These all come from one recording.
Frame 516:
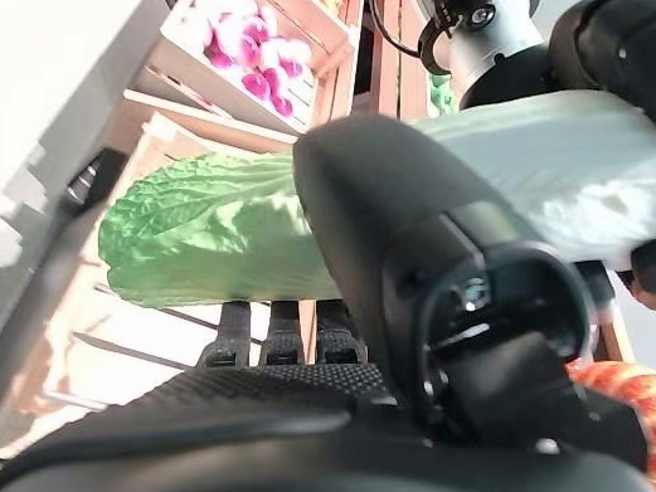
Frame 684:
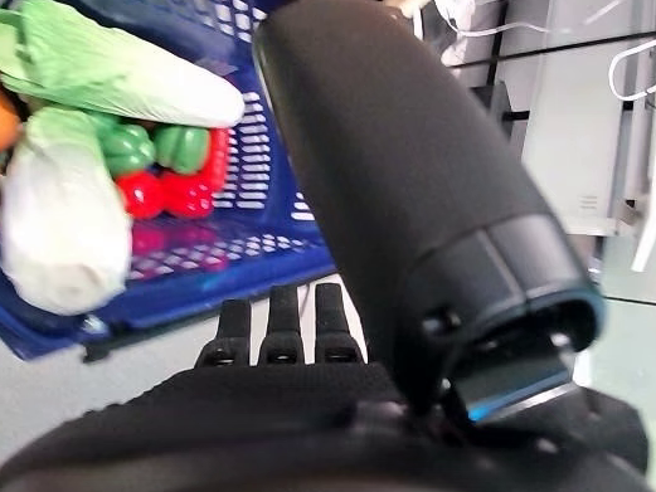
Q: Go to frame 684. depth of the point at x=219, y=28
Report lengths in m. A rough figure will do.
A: 0.41
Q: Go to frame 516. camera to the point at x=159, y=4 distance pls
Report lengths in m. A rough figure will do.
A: 1.26
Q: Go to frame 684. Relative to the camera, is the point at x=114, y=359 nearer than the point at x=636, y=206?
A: Yes
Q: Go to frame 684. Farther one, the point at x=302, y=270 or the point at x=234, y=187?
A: point at x=234, y=187
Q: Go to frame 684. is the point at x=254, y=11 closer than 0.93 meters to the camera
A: Yes
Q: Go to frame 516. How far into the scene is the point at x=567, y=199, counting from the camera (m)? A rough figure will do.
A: 0.12
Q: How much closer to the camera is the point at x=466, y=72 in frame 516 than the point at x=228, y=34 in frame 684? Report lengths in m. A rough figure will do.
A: 0.19
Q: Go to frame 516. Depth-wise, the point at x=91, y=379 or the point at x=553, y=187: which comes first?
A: point at x=553, y=187
